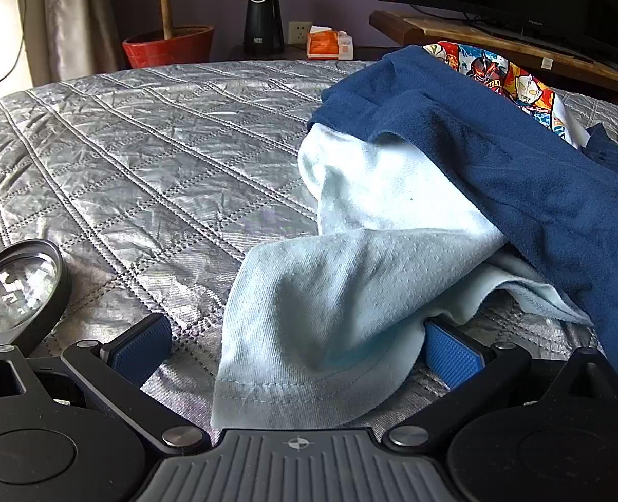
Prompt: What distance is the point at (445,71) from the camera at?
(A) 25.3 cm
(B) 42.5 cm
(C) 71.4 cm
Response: (A)

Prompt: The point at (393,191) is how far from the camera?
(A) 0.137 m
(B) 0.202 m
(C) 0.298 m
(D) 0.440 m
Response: (B)

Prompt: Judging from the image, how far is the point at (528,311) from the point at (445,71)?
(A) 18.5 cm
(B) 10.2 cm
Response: (A)

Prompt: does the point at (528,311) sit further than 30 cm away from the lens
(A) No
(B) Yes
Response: (A)

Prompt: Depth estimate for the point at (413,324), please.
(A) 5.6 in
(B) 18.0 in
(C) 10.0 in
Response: (A)

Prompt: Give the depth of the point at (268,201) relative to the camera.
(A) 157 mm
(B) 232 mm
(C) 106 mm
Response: (B)

